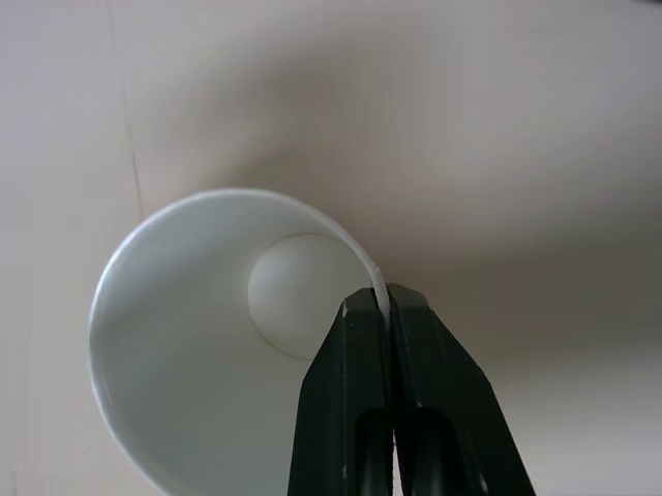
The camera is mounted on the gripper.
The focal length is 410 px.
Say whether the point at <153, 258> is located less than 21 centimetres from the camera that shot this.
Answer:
yes
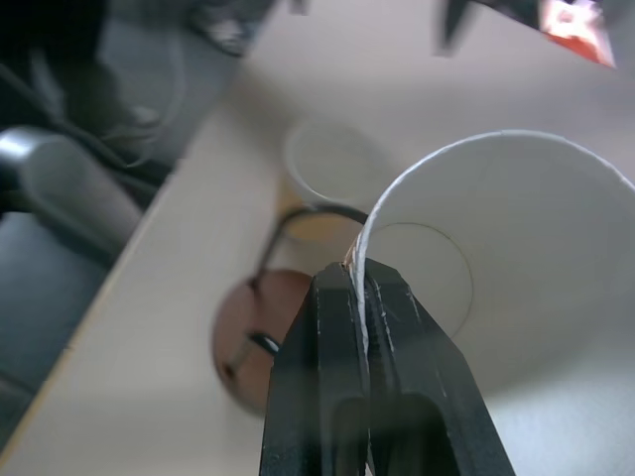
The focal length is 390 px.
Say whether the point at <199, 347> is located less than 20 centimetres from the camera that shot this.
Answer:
no
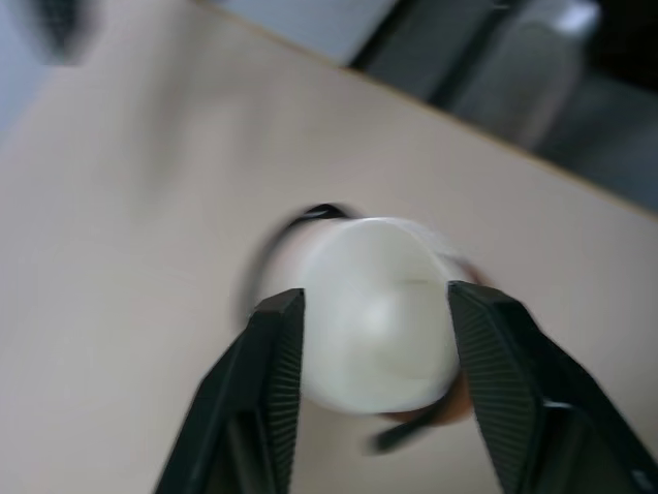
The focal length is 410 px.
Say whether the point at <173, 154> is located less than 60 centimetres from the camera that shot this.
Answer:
yes
